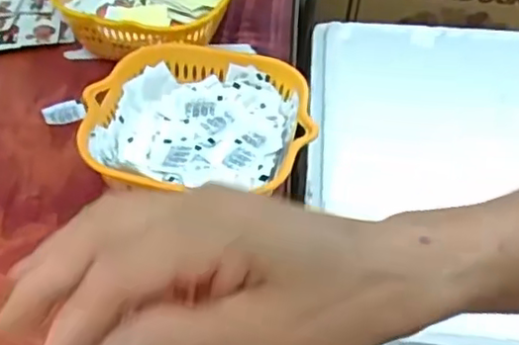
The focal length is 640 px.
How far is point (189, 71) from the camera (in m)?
0.402
